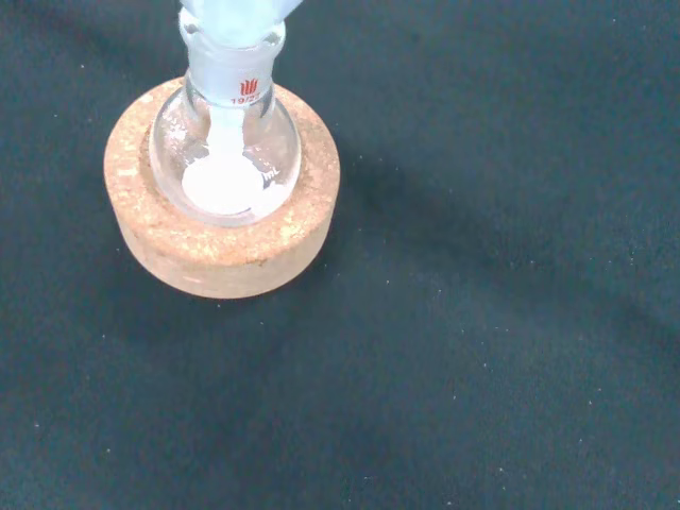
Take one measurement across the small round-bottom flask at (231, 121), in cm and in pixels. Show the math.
Actual size: about 4.4 cm
Endpoints: (158, 113), (296, 129)
Size in the image = sqrt((296 - 158)^2 + (129 - 113)^2) = 139 px
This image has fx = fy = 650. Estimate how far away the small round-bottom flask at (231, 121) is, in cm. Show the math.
Depth = focal length * actual size / size in the image = 650 * 4.4 / 139 = 20.6 cm
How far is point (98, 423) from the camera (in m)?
0.207
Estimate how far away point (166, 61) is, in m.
0.275
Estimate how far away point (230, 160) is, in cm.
20.7
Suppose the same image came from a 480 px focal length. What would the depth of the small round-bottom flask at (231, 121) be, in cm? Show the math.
Depth = focal length * actual size / size in the image = 480 * 4.4 / 139 = 15.2 cm
